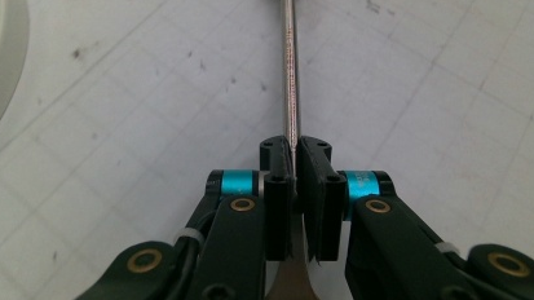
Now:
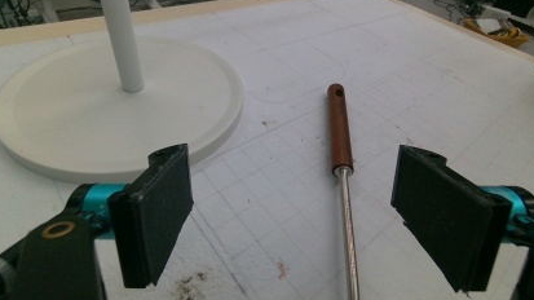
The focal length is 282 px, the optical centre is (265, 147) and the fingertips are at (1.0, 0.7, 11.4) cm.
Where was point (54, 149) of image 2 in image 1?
out of view
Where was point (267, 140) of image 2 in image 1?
[84, 94]
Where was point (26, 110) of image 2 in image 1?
out of view
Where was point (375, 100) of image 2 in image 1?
out of view
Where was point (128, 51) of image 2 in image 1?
out of view
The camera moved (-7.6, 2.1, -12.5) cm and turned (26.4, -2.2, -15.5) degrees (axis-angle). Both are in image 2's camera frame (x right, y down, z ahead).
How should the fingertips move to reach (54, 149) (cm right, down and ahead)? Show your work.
In image 1: out of view, so can't triangulate
Depth ~ 20.5 cm
Right of the camera ~ -15.5 cm
Down from the camera ~ 0.1 cm
From the fingertips = (right, down, depth) - fingertips = (-15.5, 0.1, 20.5) - (1.0, 0.7, 11.4) = (-16.5, -0.6, 9.1) cm
Would closing now pinch that exact spot? no
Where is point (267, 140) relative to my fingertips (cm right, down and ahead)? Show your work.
In image 1: (84, 94)
Lens distortion: small
Without the rotation = (84, 94) rotated by (-26.4, 2.2, 15.5) degrees = (104, 180)
Shift in x = 104 - 267 = -163 px
Pixels from centre = 104 - 265 = -161 px
Depth = (focal length * move right - pixels from centre * move ahead) / shift = (282 * (-7.6) - (-161) * (-12.5)) / (-163) = (-2143.2 - 2012.5) / (-163) = -4155.7 / (-163) = 25.5 cm
Right of the camera = (x - centre x) * depth / focal length = (267 - 265) * 25.5 / 282 = 0.2 cm
Down from the camera = (y - centre y) * depth / focal length = (140 - 147) * 25.5 / 282 = -0.6 cm
From the fingertips = (right, down, depth) - fingertips = (0.2, -0.6, 25.5) - (1.0, 0.7, 11.4) = (-0.8, -1.3, 14.1) cm
Would closing now pinch that exact spot? no
